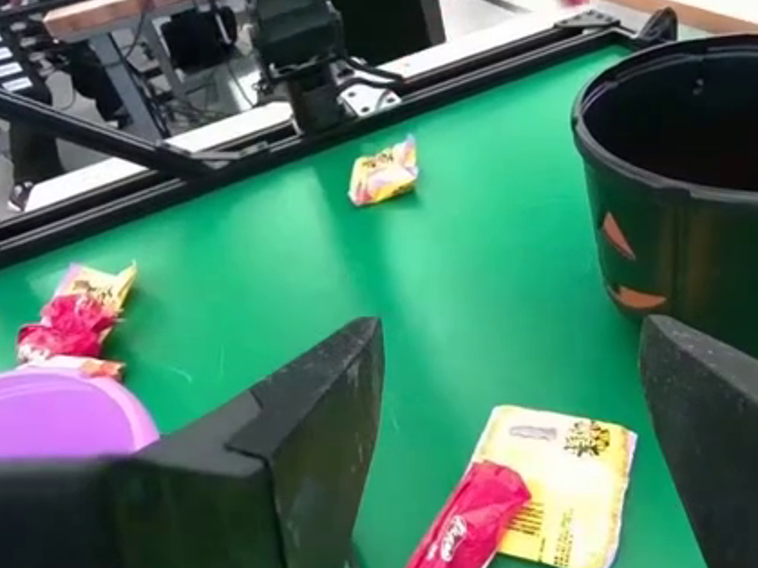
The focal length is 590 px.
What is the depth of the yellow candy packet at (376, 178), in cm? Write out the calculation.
Actual size ≈ 6.8 cm
Edge pixels: (349, 190), (417, 160)
Size in the image = √((417 - 349)² + (190 - 160)²) = 74 px
Distance = focal length × actual size / size in the image = 590 × 6.8 / 74 = 54.2 cm
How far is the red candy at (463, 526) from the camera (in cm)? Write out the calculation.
Actual size ≈ 2.9 cm
Edge pixels: (441, 512), (496, 547)
Size in the image = √((496 - 441)² + (547 - 512)²) = 65 px
Distance = focal length × actual size / size in the image = 590 × 2.9 / 65 = 26.3 cm
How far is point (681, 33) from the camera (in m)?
0.713
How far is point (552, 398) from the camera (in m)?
0.334
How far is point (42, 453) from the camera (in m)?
0.242
